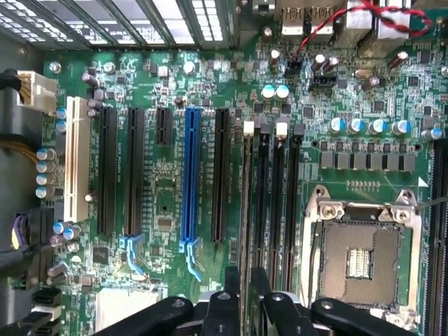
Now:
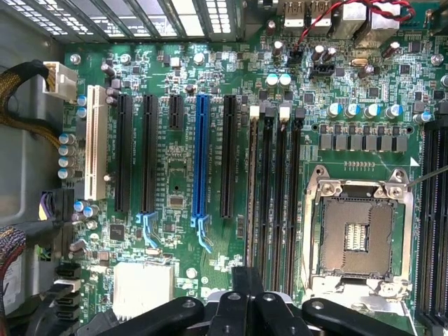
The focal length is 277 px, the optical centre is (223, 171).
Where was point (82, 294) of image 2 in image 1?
[62, 321]
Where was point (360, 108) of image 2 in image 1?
[364, 124]
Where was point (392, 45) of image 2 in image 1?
[399, 55]
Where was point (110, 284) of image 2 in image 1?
[93, 311]
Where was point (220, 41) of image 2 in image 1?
[212, 49]
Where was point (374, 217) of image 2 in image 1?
[379, 242]
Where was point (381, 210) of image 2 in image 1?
[387, 234]
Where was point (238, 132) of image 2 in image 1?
[231, 148]
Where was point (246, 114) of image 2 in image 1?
[239, 129]
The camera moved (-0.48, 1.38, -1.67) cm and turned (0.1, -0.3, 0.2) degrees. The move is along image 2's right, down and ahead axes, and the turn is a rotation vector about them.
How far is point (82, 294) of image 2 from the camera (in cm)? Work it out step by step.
Match in image 1: (62, 321)
Lens distortion: small
Without the rotation = (62, 321) rotated by (-0.1, 0.3, -0.2) degrees = (64, 322)
Disparity in y = 322 − 294 = 28 px
Pixels from centre = 322 − 171 = 151 px
Depth = (focal length × move down − pixels from centre × move ahead) / disparity = (277 × 1.38 − 151 × (-1.67)) / 28 = (382.26 − (-252.17)) / 28 = 634.43 / 28 = 22.7 cm
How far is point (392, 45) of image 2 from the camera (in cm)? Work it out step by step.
Match in image 1: (399, 55)
Lens distortion: small
Without the rotation = (399, 55) rotated by (-0.1, 0.3, -0.2) degrees = (401, 55)
Disparity in y = 55 − 45 = 10 px
Pixels from centre = 55 − 171 = -116 px
Depth = (focal length × move down − pixels from centre × move ahead) / disparity = (277 × 1.38 − (-116) × (-1.67)) / 10 = (382.26 − 193.72) / 10 = 188.54 / 10 = 18.9 cm
